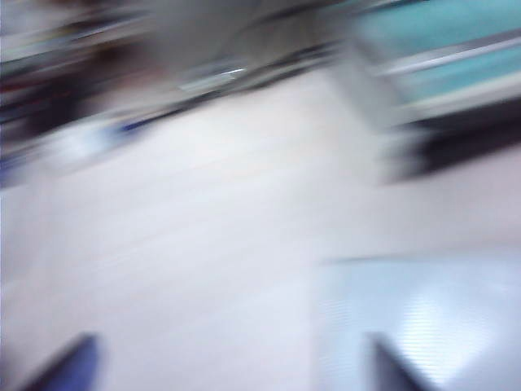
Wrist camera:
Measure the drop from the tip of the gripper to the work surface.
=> roughly 19.6 cm
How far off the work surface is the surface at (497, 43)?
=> roughly 10.1 cm
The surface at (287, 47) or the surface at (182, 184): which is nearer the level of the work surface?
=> the surface at (182, 184)
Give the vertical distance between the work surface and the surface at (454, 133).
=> roughly 4.0 cm
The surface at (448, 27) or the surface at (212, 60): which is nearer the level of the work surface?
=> the surface at (212, 60)
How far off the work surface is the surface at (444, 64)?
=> roughly 9.9 cm
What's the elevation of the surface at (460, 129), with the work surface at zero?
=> roughly 4.2 cm
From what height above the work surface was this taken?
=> roughly 29.3 cm
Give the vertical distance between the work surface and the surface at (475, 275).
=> roughly 0.0 cm
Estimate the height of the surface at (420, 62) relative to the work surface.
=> roughly 10.2 cm
